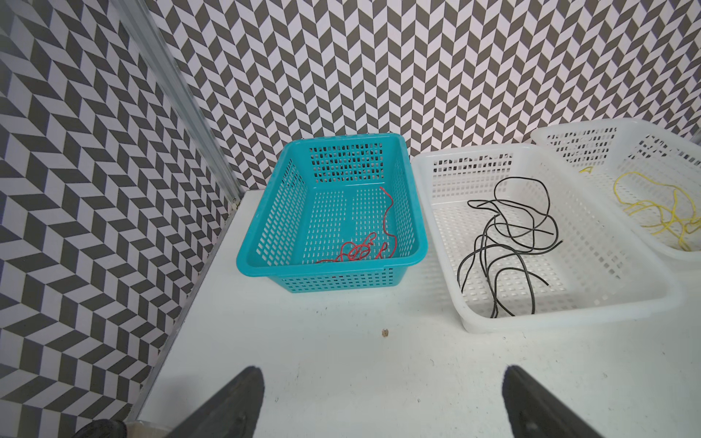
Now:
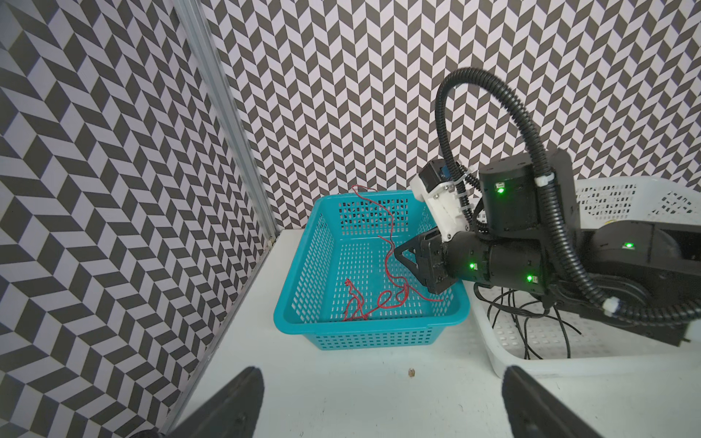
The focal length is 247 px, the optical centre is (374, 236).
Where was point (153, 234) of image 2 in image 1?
[79, 208]
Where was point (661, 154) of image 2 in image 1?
[646, 93]
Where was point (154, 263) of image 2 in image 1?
[89, 241]
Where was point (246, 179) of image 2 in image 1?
[195, 135]
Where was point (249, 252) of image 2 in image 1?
[211, 218]
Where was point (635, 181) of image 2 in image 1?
[616, 124]
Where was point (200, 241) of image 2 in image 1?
[146, 211]
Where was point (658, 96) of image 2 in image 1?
[653, 23]
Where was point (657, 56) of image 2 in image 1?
out of view
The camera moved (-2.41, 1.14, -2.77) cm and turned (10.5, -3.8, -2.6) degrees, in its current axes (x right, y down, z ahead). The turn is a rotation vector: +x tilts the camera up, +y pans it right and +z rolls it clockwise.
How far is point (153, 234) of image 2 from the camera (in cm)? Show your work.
In image 1: (79, 208)
Lens distortion: small
Corrected for the turn = (79, 208) rotated by (-10.5, 3.8, 2.6) degrees = (118, 242)
Shift in x = 118 - 153 = -35 px
Pixels from centre = 118 - 374 = -256 px
Depth = (focal length × move right - pixels from centre × move ahead) / shift = (247 × (-2.41) - (-256) × (-2.77)) / (-35) = (-595.27 - 709.12) / (-35) = -1304.39 / (-35) = 37.3 cm
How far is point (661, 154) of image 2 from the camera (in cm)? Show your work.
In image 1: (646, 93)
Lens distortion: small
Corrected for the turn = (646, 93) rotated by (-10.5, 3.8, 2.6) degrees = (665, 152)
Shift in x = 665 - 661 = 4 px, too small to triangulate
Depth ≈ 58.8 cm
